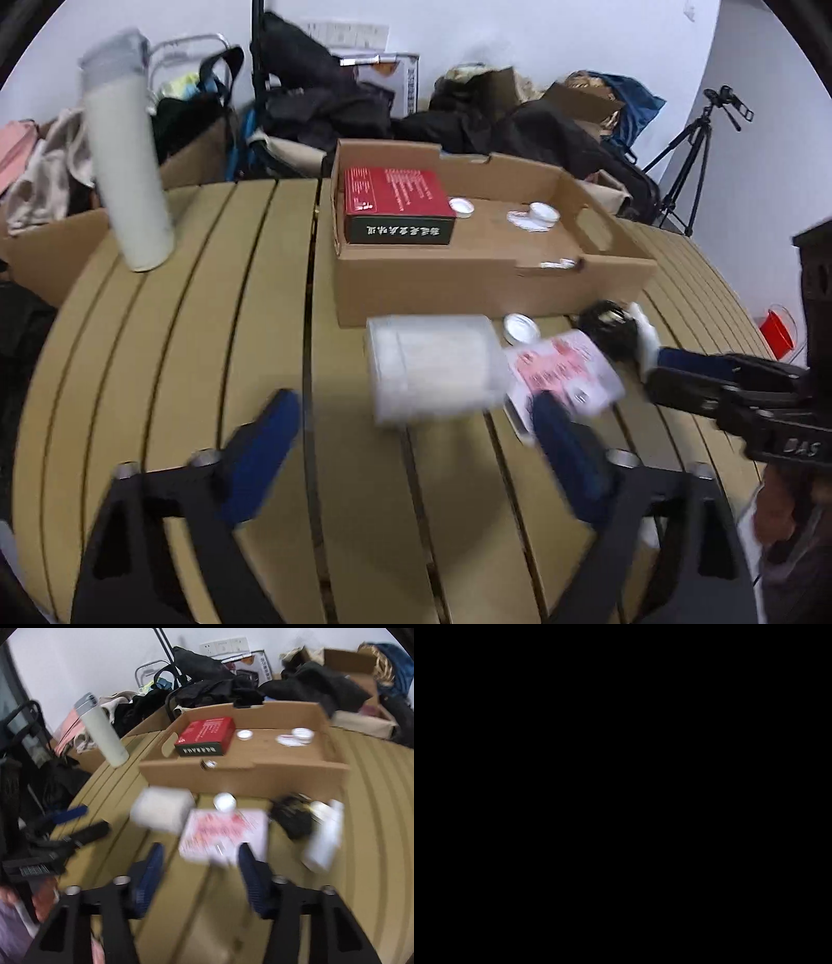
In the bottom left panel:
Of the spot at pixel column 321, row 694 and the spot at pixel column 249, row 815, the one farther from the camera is the spot at pixel column 321, row 694.
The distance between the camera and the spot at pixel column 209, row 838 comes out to 20.8 centimeters.
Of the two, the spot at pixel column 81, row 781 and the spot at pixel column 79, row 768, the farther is the spot at pixel column 79, row 768.
